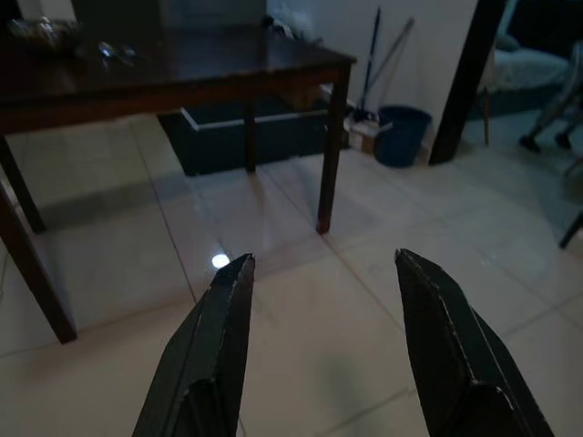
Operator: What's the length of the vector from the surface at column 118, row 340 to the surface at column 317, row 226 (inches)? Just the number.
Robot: 30
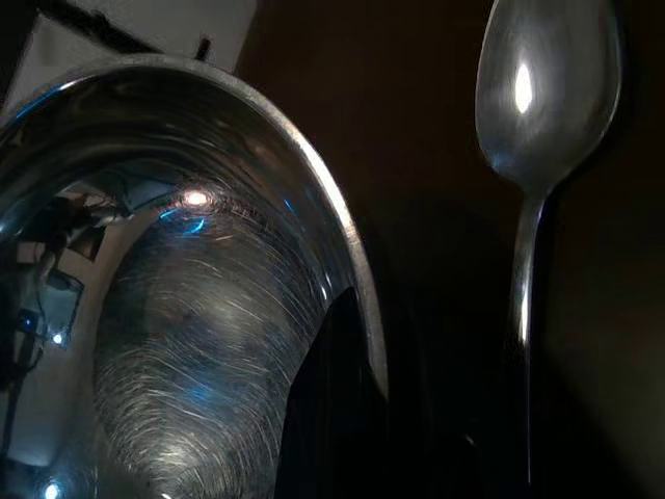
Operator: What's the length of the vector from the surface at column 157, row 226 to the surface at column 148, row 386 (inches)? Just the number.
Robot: 2
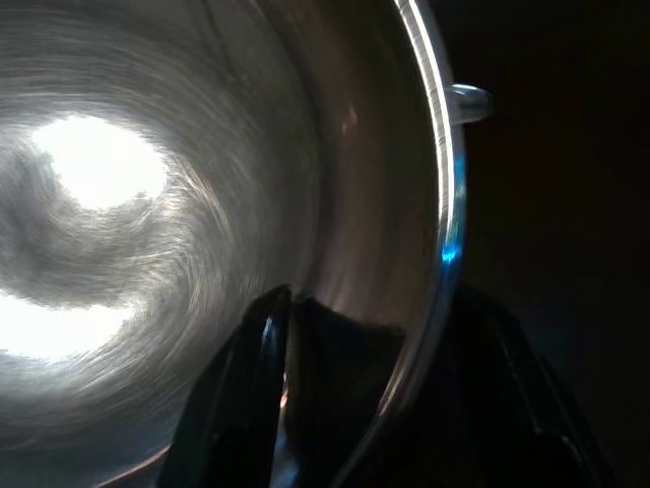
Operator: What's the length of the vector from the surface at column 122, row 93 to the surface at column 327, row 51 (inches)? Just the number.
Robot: 2
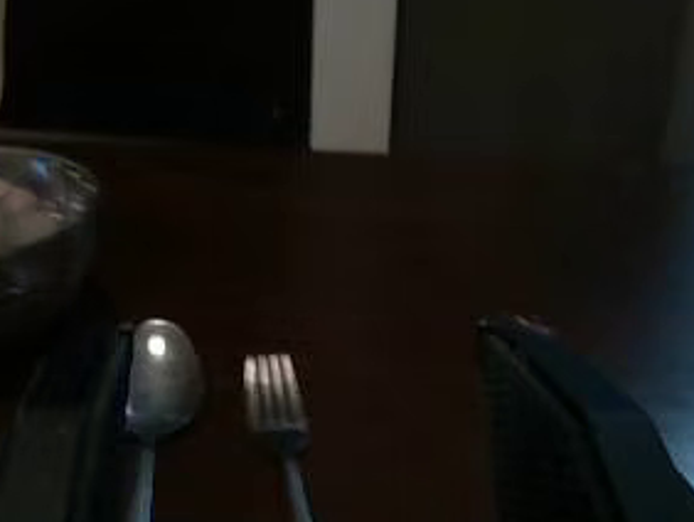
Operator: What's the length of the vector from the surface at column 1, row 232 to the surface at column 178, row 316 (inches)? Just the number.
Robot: 3
